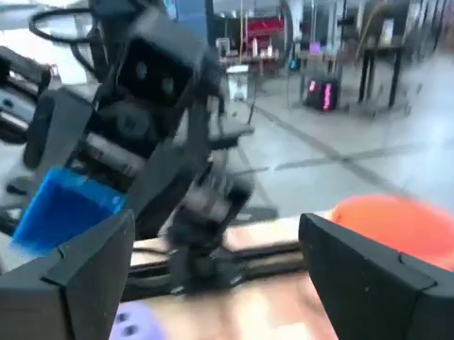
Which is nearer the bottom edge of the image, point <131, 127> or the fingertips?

the fingertips

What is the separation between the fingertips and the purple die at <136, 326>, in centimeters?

approximately 36.7 cm

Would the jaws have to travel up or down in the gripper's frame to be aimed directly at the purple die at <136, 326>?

down

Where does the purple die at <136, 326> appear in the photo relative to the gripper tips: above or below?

below

